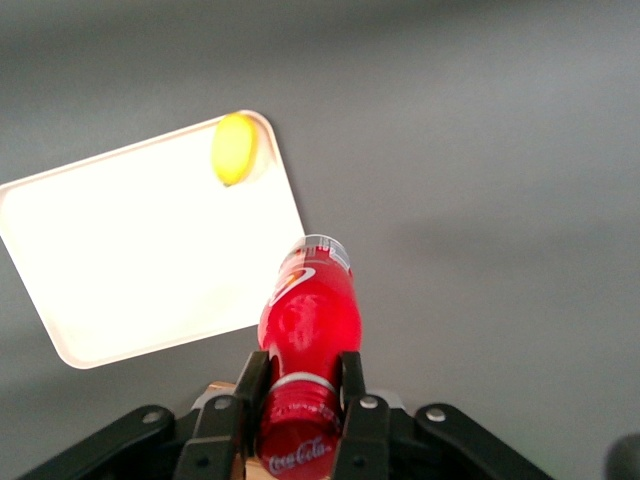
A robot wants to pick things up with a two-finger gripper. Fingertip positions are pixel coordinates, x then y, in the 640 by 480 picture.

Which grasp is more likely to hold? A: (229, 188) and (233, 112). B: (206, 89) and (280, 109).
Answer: A

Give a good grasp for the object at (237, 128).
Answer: [[208, 145], [266, 157]]

